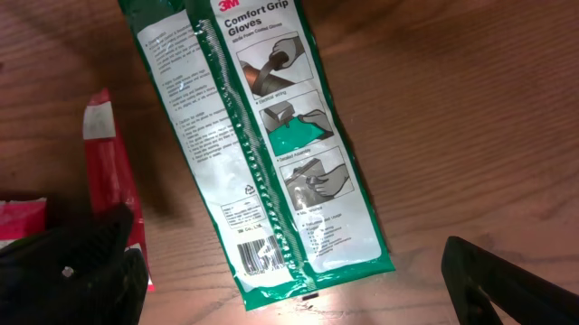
[request] If a waterline drawn on the image rose steadily from its bottom edge, which of the red packet at x=111, y=181 or the green glove pack would it reach last?
[reply] the green glove pack
[request] Which has less clearance from the photo's top edge, the red packet at x=111, y=181 or the green glove pack?
[reply] the green glove pack
[request] If this photo were printed on thin paper, held up to a light and viewed from the back, on which side would the red packet at x=111, y=181 be: left or right?
[reply] right
[request] If you covered the half of the photo that does show the red packet at x=111, y=181, which half would stay visible, left or right?
[reply] right
